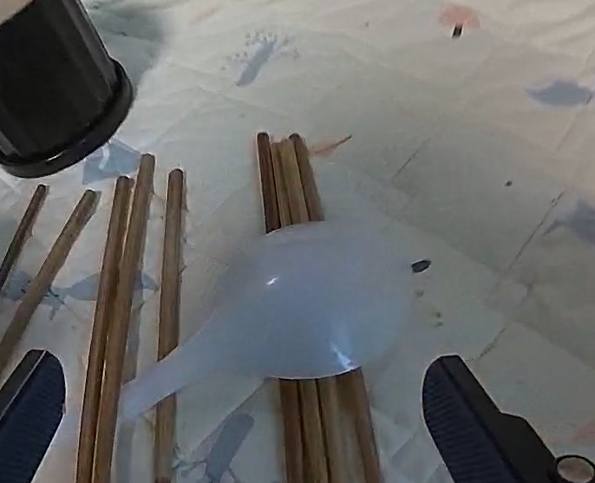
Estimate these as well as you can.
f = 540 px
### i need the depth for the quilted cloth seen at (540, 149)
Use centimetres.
around 25.7 cm

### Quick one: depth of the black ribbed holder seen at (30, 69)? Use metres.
around 0.269 m

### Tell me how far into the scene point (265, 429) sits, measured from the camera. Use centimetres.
around 20.7 cm

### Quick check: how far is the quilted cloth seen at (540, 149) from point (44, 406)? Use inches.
around 10.0 in

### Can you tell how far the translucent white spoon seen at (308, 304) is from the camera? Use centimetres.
around 23.1 cm

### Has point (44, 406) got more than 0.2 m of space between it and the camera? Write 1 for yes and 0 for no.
0

